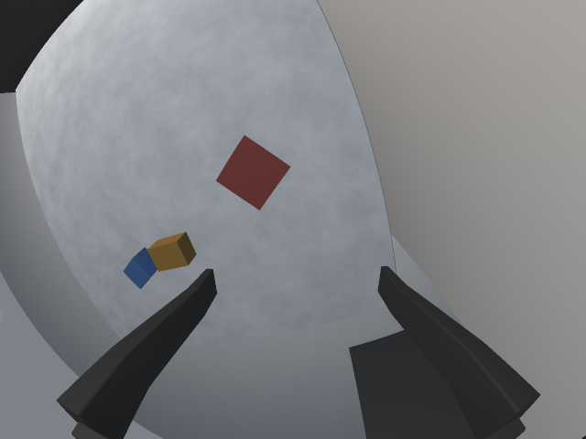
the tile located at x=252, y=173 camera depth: 0.312 m
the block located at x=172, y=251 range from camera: 0.322 m
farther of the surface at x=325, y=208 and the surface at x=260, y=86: The surface at x=325, y=208
